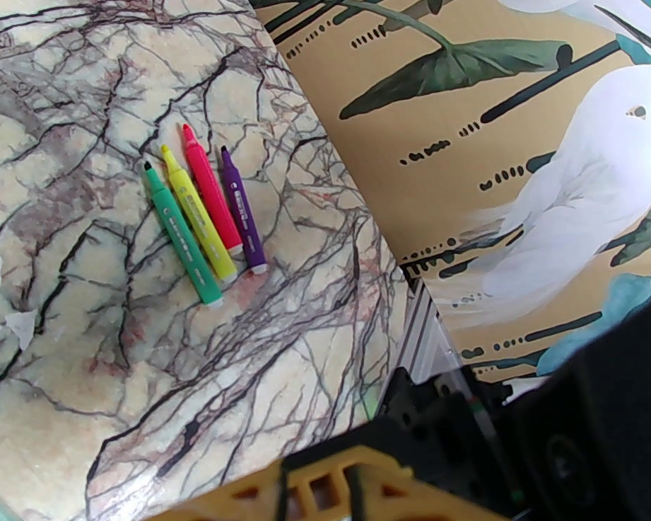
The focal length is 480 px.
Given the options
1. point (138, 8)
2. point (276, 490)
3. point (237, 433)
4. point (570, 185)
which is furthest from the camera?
point (570, 185)

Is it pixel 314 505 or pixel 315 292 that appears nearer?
pixel 314 505

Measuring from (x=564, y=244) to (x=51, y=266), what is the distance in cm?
68.7

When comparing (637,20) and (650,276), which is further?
(650,276)

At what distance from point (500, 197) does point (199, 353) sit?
0.518 meters

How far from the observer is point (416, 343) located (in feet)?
2.200

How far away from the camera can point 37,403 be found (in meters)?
0.216

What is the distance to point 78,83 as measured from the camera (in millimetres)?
306

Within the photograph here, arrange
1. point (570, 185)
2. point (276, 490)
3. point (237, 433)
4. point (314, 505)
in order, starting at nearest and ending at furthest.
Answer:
point (276, 490) → point (314, 505) → point (237, 433) → point (570, 185)

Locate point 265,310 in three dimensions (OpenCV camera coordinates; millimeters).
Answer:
(-53, 44, 414)

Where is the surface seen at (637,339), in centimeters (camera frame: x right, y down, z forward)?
(5.6, 1.4, 6.9)

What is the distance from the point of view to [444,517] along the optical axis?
2.67 inches

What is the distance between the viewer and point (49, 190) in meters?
0.264

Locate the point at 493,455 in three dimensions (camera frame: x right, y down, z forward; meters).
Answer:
(0.050, 0.058, 0.126)

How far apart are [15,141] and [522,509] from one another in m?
0.328

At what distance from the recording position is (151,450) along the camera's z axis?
0.883 ft

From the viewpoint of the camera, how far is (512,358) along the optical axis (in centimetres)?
79.4

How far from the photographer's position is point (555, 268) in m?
0.695

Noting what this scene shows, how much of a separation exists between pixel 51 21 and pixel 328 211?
14.94 inches

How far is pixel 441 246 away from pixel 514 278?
135 millimetres

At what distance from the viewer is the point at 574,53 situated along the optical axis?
540mm

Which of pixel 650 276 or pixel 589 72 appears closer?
pixel 589 72

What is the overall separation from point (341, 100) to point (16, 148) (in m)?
0.512
